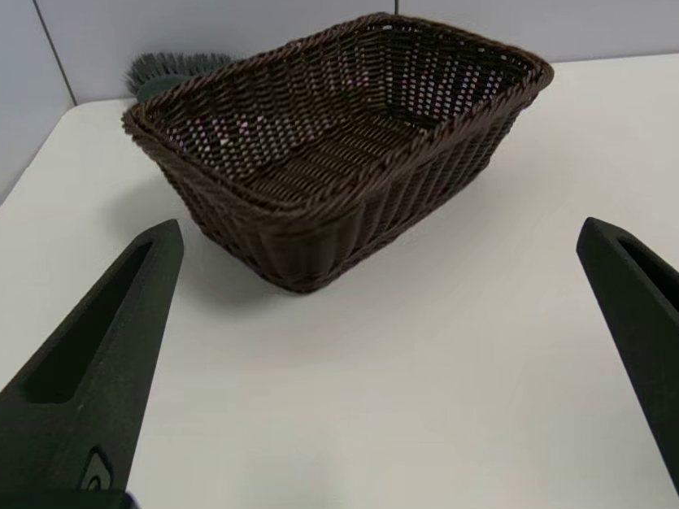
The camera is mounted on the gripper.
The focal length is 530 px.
distance camera to the point at (58,169) (centimeters) ... 55.2
camera-nearest of the point at (193,137) and the point at (228,202) ... point at (228,202)
measured depth of the point at (134,321) (centimeters) ... 9.1
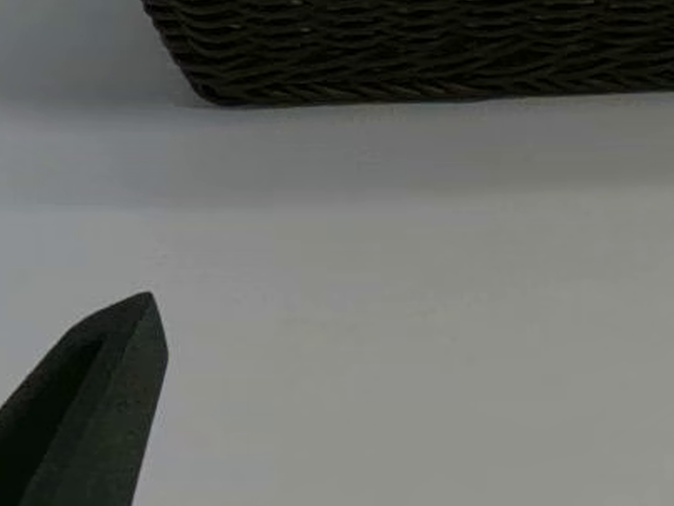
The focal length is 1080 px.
distance camera to the point at (399,388) (centimeters) ... 26.0
camera-nearest of the point at (234,102) and the point at (591,440) ... point at (591,440)
measured depth of the point at (237,461) (centimeters) ... 24.8
